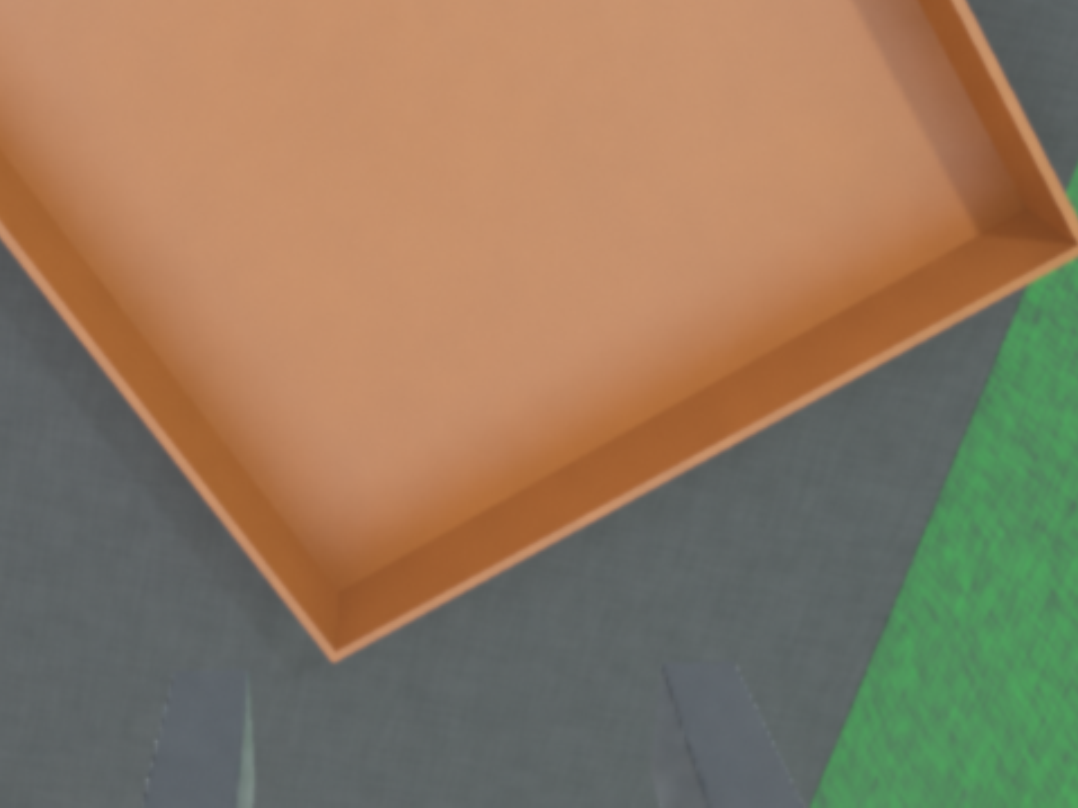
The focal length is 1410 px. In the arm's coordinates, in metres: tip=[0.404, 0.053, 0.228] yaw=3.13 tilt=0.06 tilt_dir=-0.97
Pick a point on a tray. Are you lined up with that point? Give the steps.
Tray: pixel (415, 97)
Going straight down, the gripper lands at: (408, 87)
Offset right in the image ≈ 0.002 m
Offset up in the image ≈ -0.003 m
Image right, in the arm's axes = (cos(yaw), sin(yaw)) = (cos(3.13), sin(3.13)) = (-1.000, 0.012)
Image up, in the arm's axes = (-sin(yaw), cos(yaw)) = (-0.012, -1.000)
Move = offset right × image right + offset up × image up = 0.002 × (-1.000, 0.012) + (-0.003) × (-0.012, -1.000) = (-0.002, 0.003) m
New position = tip + move = (0.404, 0.053) + (-0.002, 0.003) = (0.402, 0.056) m
Distance to move = √((-0.002)² + 0.003²) = 0.004 m
Lined up (within 0.02 m)? 0.004 < 0.02, so yes
